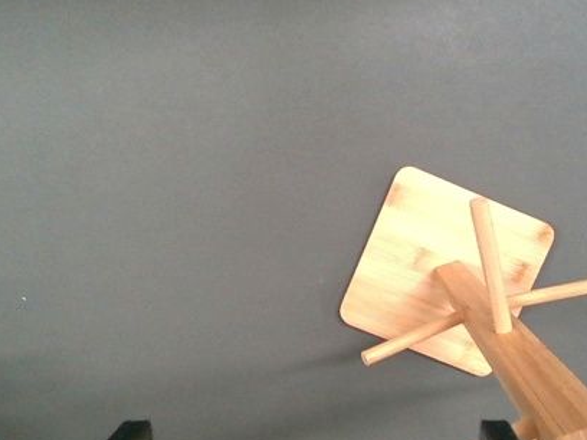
> Between the stand @ <495, 328> and the surface at <205, 371>, which is at greater depth?
the surface at <205, 371>
> At what distance from the camera does the surface at <489, 240> appear?
approximately 11.1 inches
> Depth estimate for the surface at <252, 131>, please.
approximately 21.0 inches
> The surface at <134, 404> is less than 40 inches from camera, true?
yes
> the camera and the surface at <508, 413> more than 9.5 inches apart?
yes
> What depth does the camera see the surface at <13, 105> at?
approximately 21.8 inches
